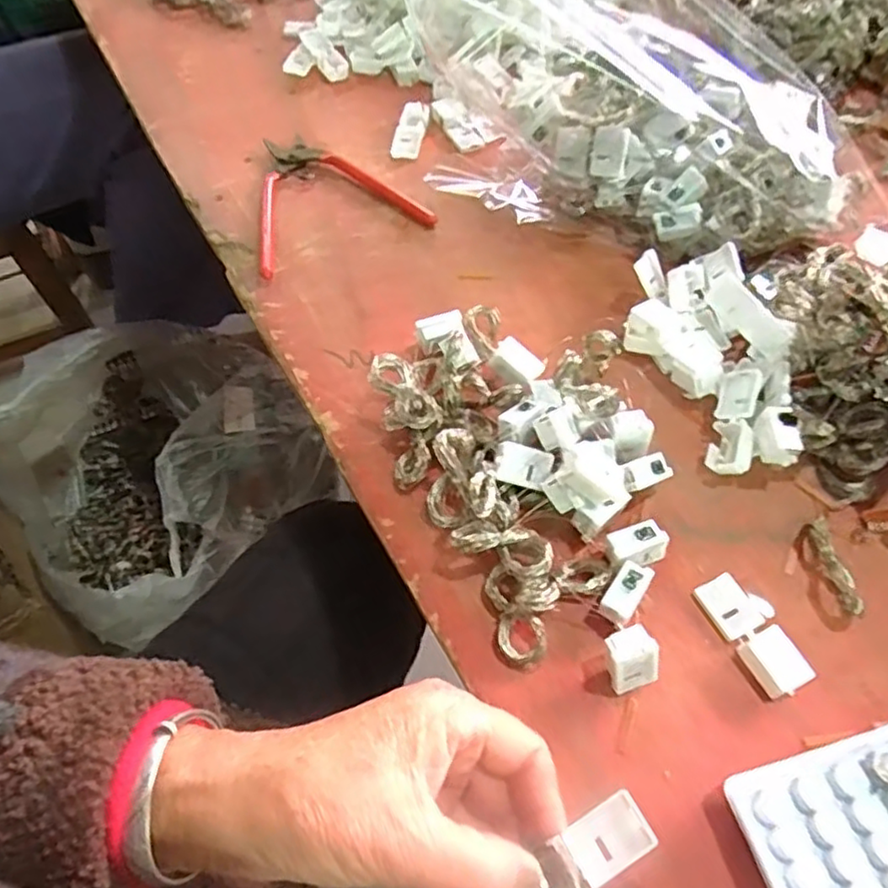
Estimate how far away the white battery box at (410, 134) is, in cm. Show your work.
Edge pixels: (421, 102), (401, 159)
Real size across the view ≈ 4.6 cm
Size in the image = sqrt((421 - 401)^2 + (159 - 102)^2) = 60 px
Focal length ≈ 680 px
Distance from the camera = focal length * real size / size in the image = 680 * 4.6 / 60 = 52.1 cm
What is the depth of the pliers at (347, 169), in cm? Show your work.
Edge pixels: (259, 216), (437, 217)
Real size across the view ≈ 12.5 cm
Size in the image = sqrt((437 - 259)^2 + (217 - 216)^2) = 178 px
Distance from the camera = focal length * real size / size in the image = 680 * 12.5 / 178 = 47.8 cm
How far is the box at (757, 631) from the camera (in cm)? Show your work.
Edge pixels: (714, 578), (799, 689)
Real size across the view ≈ 6.2 cm
Size in the image = sqrt((799 - 714)^2 + (689 - 578)^2) = 140 px
Distance from the camera = focal length * real size / size in the image = 680 * 6.2 / 140 = 30.1 cm
